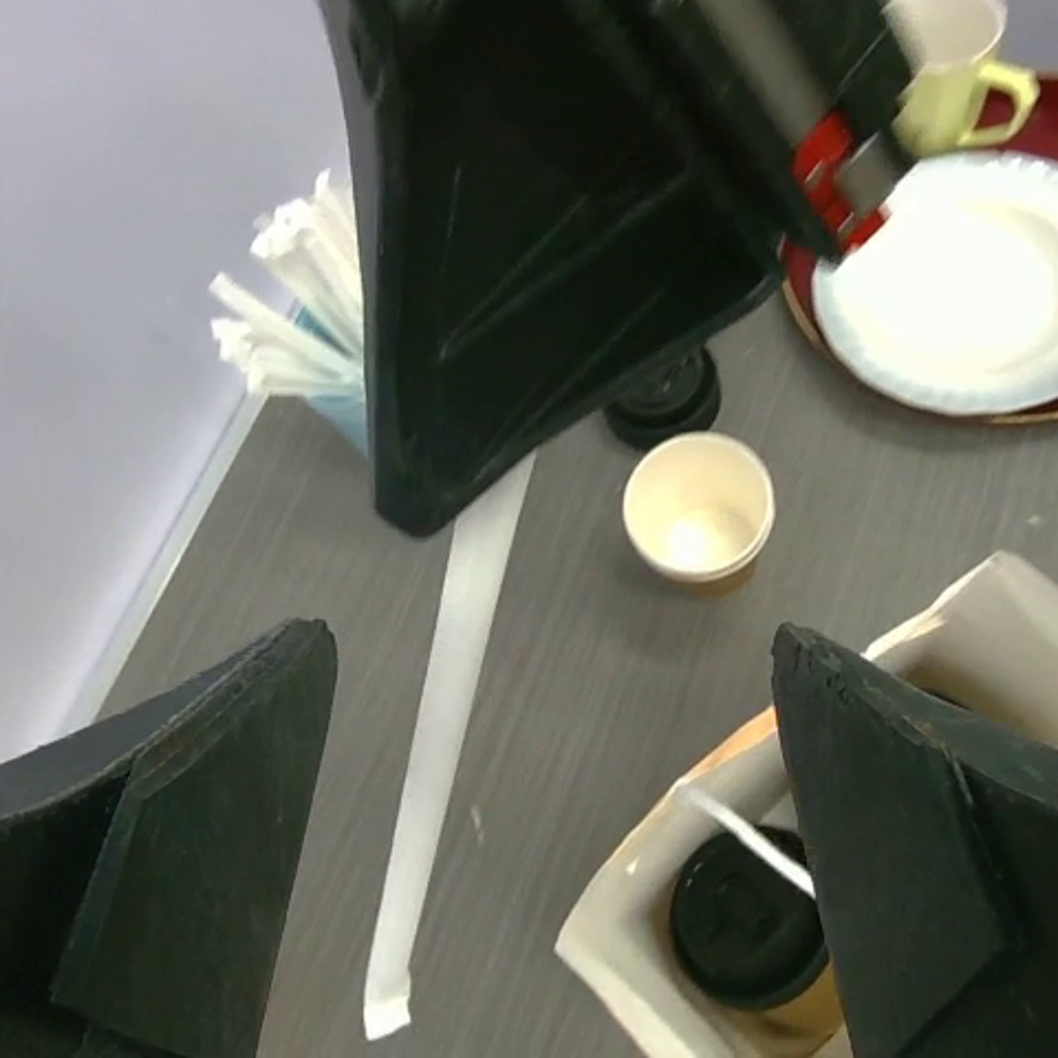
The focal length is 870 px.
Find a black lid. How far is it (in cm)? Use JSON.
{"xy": [748, 935], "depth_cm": 40.6}
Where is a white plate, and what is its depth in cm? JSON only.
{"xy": [997, 292], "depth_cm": 59.8}
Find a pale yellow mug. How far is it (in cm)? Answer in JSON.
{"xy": [948, 38], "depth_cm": 59.1}
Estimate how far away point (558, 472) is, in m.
0.66
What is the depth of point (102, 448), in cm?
66.4
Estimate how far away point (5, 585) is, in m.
0.62
